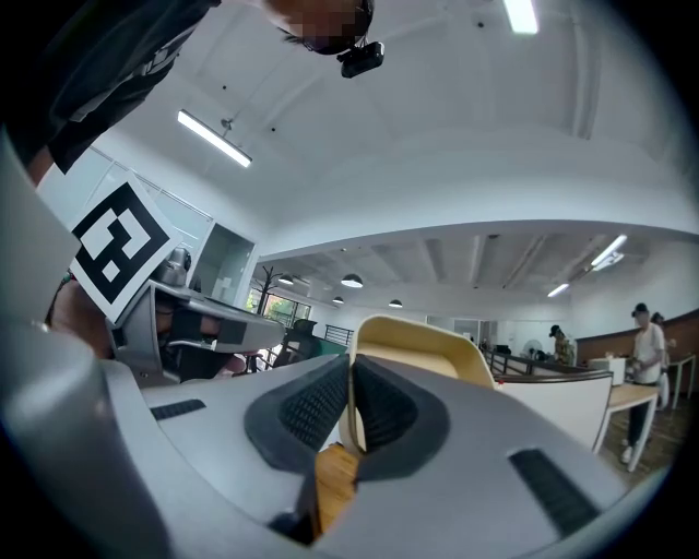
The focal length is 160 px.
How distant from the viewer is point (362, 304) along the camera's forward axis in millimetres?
6010

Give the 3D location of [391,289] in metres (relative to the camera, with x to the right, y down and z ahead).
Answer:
(1.419, 0.435, 5.661)

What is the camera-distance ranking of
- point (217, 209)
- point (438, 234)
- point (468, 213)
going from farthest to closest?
point (217, 209) → point (438, 234) → point (468, 213)

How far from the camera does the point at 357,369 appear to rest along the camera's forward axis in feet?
0.33

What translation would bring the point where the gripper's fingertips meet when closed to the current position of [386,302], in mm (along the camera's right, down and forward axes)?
(1229, 833, 5520)

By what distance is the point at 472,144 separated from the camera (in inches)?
50.77

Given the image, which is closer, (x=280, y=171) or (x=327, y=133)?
(x=327, y=133)

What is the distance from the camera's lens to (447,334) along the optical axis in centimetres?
15.2

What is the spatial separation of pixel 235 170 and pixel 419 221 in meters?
3.10

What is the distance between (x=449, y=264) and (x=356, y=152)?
3.33 meters

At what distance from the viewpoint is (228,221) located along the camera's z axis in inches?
101.59

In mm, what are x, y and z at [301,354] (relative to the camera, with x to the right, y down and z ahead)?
(-461, 729, 1459)

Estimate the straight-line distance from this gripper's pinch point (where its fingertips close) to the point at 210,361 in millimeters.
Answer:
131

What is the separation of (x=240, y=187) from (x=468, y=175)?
3603 millimetres

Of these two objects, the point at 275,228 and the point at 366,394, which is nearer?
the point at 366,394

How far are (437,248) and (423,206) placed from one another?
2.36 meters

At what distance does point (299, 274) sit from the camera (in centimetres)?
548.4

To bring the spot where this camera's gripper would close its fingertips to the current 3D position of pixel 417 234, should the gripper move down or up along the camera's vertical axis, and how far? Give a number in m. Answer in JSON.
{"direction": "up", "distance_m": 0.455}

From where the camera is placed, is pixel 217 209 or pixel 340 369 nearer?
pixel 340 369

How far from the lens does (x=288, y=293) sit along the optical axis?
547.6 centimetres

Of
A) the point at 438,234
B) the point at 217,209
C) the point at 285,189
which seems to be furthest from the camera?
the point at 285,189

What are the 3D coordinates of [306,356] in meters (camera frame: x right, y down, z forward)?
(-0.407, 0.728, 1.416)

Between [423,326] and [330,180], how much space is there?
9.657 feet

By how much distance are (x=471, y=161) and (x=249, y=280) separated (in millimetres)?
3799

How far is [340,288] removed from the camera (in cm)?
629.9

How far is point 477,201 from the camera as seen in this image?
113.9cm

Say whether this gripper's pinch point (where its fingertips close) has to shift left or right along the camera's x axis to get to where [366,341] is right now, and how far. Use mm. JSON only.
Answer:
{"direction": "right", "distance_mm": 22}
